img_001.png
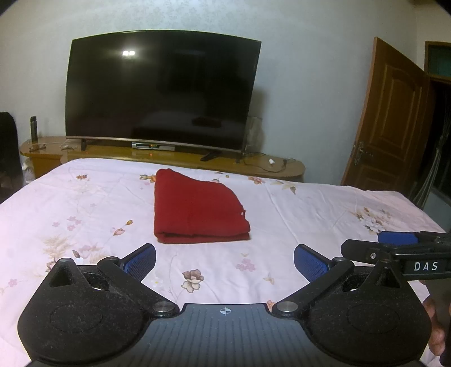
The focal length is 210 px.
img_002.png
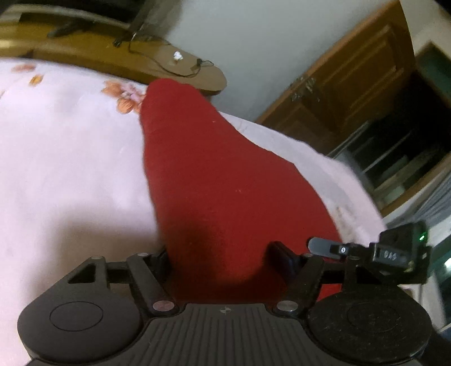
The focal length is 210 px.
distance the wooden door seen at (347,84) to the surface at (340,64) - 20.2 centimetres.
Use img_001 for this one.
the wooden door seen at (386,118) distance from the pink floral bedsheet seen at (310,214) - 146.7 centimetres.
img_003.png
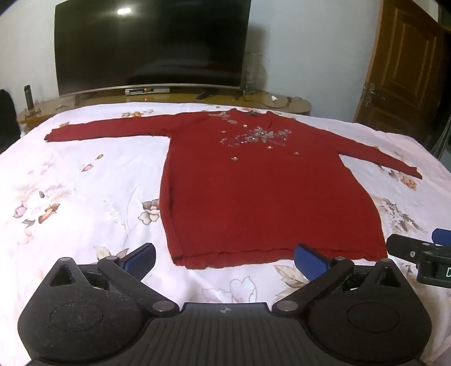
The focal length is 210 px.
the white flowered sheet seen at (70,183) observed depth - 31.9 centimetres.
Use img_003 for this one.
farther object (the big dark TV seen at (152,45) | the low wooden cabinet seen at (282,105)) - The low wooden cabinet.
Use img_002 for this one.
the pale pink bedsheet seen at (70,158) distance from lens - 16.3 centimetres.
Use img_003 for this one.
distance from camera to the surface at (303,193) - 36.1 centimetres.
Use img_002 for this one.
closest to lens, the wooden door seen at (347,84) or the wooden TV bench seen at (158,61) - The wooden TV bench.
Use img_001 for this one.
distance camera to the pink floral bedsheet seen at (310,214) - 58.6 centimetres.
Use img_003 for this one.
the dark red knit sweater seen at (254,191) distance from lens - 34.6 centimetres.
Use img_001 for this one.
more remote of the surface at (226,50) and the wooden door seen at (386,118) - The wooden door seen at (386,118).
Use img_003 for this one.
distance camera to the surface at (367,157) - 54.6 centimetres.
